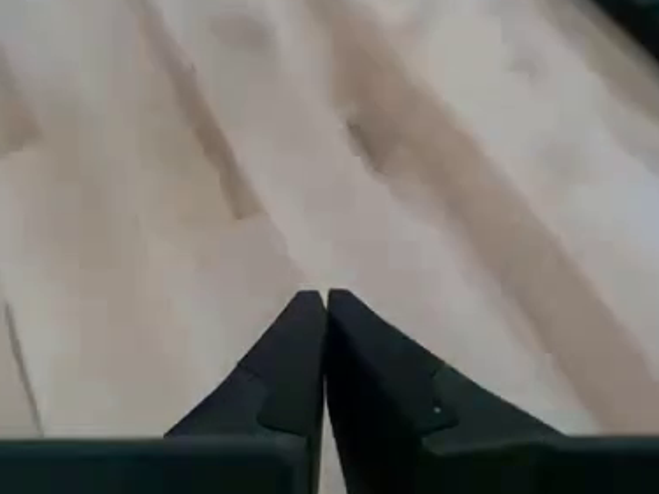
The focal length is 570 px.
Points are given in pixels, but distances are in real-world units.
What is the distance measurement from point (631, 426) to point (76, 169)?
21.1cm

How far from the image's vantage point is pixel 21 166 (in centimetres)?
20.7

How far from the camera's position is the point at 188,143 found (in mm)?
220

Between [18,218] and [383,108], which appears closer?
[18,218]

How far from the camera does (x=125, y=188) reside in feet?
0.682

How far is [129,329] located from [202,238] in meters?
0.041

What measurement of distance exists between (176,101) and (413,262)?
116 millimetres

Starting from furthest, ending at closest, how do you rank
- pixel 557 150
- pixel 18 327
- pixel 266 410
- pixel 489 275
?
pixel 557 150
pixel 489 275
pixel 18 327
pixel 266 410

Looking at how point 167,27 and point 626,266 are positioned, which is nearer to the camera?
point 626,266

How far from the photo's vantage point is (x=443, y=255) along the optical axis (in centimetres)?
21.1

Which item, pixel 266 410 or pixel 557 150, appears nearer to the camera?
pixel 266 410

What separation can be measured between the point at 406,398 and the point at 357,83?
19.7cm

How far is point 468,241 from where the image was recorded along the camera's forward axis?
21.4cm

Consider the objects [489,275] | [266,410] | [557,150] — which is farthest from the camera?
[557,150]

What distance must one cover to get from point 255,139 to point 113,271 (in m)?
0.076

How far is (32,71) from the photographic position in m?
0.228

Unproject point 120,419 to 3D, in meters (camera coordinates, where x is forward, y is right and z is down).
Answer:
(0.172, -0.065, 0.053)

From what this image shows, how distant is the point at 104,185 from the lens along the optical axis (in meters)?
0.208

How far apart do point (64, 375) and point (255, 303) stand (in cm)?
6.6

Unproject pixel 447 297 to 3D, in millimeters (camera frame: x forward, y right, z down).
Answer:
(204, 40, 17)

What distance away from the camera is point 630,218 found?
22.7 centimetres

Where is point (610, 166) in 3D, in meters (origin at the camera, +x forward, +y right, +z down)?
(0.238, 0.112, -0.033)

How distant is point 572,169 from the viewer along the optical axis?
23.5 centimetres
